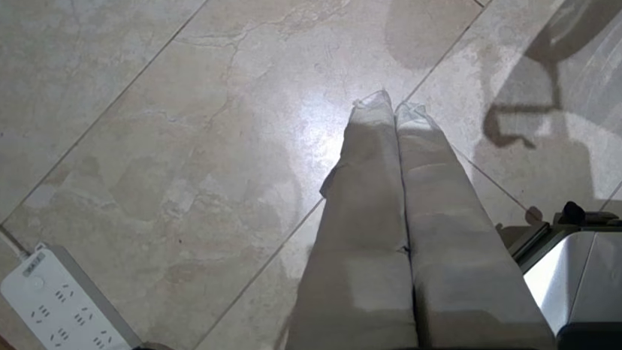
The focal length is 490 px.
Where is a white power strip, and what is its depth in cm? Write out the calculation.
Position in the image: (66, 315)
Opposite edges: (37, 337), (97, 287)
Size in the image = √((97 − 37)² + (337 − 287)²) = 78 px
True size ≈ 10.7 cm
Distance = focal length × true size / size in the image = 490 × 10.7 / 78 = 67.2 cm
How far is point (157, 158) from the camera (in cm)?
73.6
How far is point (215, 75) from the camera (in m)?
0.748
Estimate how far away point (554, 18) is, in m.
0.769
